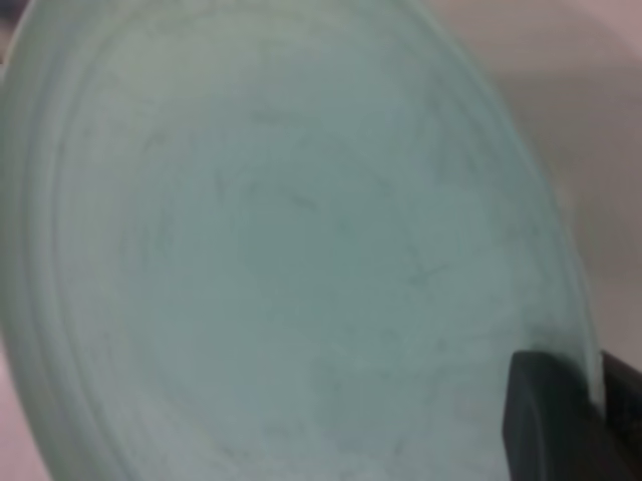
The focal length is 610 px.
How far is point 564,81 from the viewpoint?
0.164 m

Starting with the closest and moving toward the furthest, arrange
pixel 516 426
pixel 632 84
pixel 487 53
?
pixel 516 426
pixel 632 84
pixel 487 53

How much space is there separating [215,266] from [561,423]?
113mm

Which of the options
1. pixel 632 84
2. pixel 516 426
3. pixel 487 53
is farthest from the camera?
pixel 487 53

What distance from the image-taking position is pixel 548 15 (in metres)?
0.165

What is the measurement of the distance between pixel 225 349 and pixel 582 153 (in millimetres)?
116

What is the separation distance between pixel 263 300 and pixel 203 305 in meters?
0.025

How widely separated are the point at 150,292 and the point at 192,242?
0.090 feet

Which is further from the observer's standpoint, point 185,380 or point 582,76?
point 185,380

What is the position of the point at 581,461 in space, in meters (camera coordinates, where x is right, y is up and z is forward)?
(0.037, -0.030, 0.087)

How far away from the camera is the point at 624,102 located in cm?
15.3

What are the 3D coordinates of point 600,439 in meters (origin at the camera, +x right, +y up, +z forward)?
(0.043, -0.030, 0.094)

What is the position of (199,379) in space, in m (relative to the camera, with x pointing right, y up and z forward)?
(-0.037, -0.043, 0.197)

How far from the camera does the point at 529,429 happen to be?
0.097 metres

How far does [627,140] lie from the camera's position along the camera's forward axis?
0.504 ft

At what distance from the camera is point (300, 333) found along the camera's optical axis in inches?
6.68

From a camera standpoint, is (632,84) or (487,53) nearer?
(632,84)

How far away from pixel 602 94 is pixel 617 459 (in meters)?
0.103

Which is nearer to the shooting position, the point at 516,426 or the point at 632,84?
the point at 516,426

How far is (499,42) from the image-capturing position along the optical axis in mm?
175

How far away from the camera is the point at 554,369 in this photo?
0.117m

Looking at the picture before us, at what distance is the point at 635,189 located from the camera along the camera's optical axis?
0.503ft
